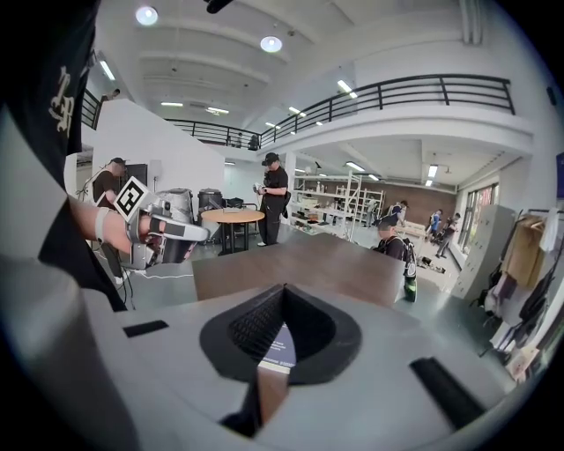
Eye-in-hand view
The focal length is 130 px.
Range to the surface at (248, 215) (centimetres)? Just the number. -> 202.4
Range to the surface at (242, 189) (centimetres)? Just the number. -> 648.5
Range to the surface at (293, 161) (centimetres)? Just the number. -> 403.9
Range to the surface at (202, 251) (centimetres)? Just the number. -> 221.9
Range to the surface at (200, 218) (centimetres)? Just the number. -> 232.6
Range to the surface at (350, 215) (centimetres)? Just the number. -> 287.2
